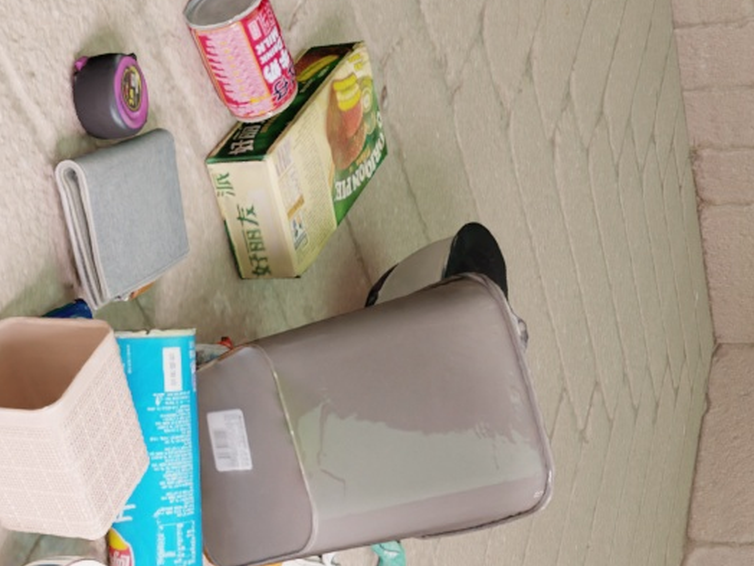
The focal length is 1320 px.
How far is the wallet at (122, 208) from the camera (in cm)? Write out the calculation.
Edges: (100, 147), (130, 297)
Actual size ≈ 10.8 cm
Size in the image = √((130 - 100)² + (297 - 147)²) = 153 px
Distance from the camera = focal length · actual size / size in the image = 1320 · 10.8 / 153 = 93.2 cm
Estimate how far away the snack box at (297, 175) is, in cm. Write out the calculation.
Edges: (361, 43), (240, 276)
Actual size ≈ 22.9 cm
Size in the image = √((361 - 240)² + (276 - 43)²) = 263 px
Distance from the camera = focal length · actual size / size in the image = 1320 · 22.9 / 263 = 114.9 cm
